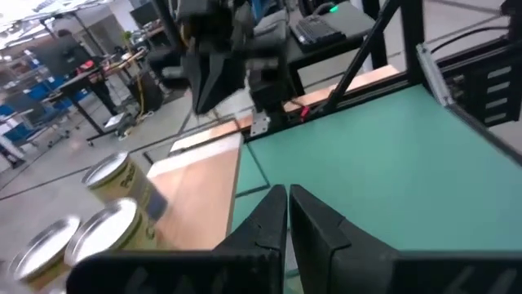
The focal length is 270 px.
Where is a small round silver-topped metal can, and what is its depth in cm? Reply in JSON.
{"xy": [118, 229], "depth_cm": 22.5}
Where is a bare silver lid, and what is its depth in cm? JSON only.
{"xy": [99, 233], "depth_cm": 23.0}
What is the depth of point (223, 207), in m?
0.345
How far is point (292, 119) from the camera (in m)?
0.727
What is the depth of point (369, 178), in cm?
48.2
